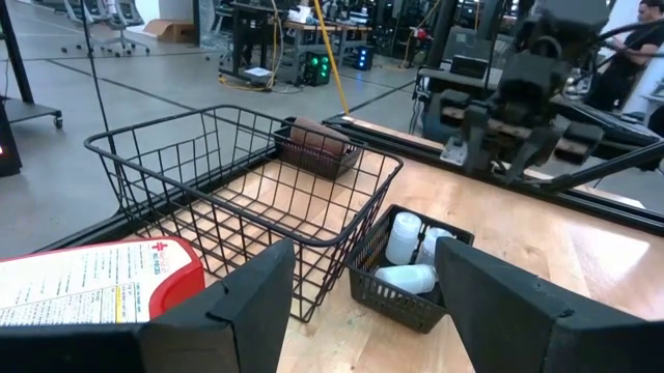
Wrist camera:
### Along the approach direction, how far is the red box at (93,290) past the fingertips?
About 3.5 inches

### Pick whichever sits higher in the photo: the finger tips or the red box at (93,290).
The finger tips

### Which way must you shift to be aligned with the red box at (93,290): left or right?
Left

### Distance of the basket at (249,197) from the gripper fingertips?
About 17.2 inches

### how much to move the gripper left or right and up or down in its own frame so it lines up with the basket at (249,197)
Left by 5.7 inches / down by 5.2 inches

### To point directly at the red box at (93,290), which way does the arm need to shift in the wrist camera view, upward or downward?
Down

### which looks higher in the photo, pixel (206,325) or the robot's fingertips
The robot's fingertips

